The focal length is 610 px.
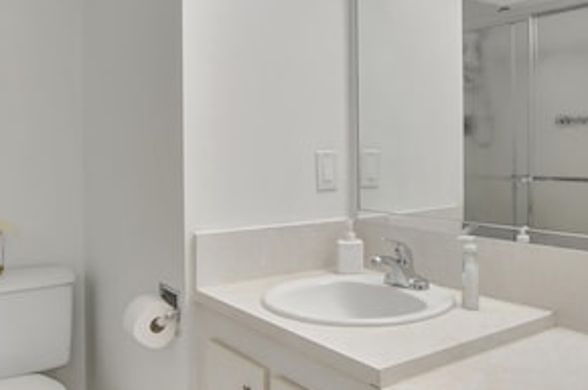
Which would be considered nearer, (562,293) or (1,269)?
(562,293)

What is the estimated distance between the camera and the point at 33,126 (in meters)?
2.60

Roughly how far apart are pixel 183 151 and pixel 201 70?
238 millimetres

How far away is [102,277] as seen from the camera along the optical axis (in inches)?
99.0

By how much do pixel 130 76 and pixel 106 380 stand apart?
1186 mm

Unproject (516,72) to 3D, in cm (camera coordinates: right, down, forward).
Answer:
(59, -33, 154)

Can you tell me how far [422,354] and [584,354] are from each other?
1.20ft

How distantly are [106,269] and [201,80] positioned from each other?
102 centimetres

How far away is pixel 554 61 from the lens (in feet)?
4.72

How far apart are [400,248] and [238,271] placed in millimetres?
487

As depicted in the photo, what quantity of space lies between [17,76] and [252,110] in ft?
3.96

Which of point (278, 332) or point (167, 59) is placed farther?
point (167, 59)

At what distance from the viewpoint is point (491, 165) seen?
5.34 ft

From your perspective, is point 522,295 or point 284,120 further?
point 284,120

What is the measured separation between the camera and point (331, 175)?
2042 mm

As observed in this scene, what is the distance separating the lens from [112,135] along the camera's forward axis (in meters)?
2.33

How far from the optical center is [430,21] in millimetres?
1772

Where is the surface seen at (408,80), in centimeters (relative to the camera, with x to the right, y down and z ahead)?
(36, -36, 185)

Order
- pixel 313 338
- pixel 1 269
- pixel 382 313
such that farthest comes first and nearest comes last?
pixel 1 269
pixel 382 313
pixel 313 338

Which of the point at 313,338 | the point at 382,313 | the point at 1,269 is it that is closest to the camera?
the point at 313,338

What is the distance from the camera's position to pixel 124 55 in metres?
2.18

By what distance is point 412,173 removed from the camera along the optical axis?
6.20 ft

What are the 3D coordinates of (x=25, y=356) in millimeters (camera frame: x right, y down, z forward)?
(-949, 566, 2405)
